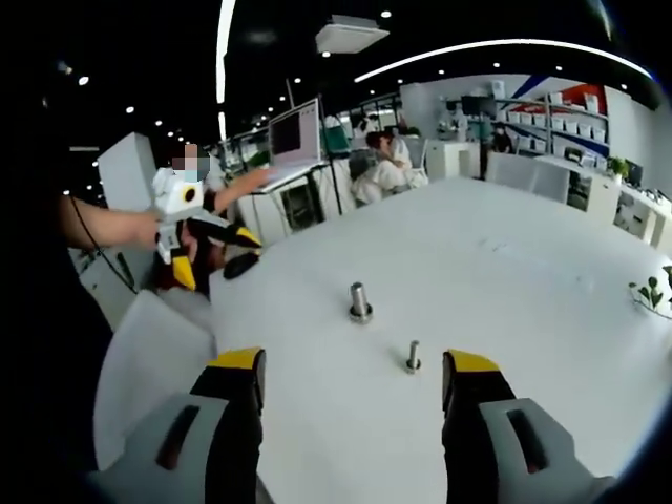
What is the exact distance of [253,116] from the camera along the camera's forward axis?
3.567m

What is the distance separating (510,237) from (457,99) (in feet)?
12.964

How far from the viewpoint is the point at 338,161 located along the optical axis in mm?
2081

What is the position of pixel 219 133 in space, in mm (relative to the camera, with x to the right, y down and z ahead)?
(-2554, -2518, 3547)

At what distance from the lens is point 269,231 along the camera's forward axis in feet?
5.474

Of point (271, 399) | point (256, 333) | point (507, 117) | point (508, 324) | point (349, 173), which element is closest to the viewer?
point (271, 399)

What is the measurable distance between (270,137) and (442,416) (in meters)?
1.123

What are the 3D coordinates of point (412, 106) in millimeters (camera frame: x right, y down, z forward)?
(1285, -2852, 3404)

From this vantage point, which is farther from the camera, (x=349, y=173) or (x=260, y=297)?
(x=349, y=173)

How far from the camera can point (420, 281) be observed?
0.393 meters

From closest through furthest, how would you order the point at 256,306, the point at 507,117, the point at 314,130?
1. the point at 256,306
2. the point at 314,130
3. the point at 507,117

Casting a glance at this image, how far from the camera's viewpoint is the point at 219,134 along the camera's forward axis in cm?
355.8

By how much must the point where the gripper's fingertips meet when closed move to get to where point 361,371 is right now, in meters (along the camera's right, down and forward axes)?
(0.018, 0.086, 0.135)

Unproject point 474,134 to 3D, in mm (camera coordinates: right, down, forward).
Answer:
(2187, -2055, 2891)

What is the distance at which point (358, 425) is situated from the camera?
19.5cm

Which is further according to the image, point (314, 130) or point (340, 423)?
point (314, 130)

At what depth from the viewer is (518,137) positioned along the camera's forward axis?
253.0cm

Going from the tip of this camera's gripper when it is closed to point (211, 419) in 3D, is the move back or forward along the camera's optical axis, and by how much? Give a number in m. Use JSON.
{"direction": "back", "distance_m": 0.076}

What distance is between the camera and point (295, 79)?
315.2cm

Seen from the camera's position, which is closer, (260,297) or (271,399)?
(271,399)

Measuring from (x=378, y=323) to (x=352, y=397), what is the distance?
126 millimetres

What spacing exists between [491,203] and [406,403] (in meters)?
0.739

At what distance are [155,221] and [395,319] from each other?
400 mm

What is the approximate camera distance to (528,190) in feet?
2.449

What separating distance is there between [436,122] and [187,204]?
423.5 centimetres

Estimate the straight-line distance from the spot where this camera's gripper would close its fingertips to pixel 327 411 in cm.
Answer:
15.4

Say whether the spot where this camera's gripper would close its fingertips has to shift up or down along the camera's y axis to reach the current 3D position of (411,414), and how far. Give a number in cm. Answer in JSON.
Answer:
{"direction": "down", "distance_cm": 11.4}
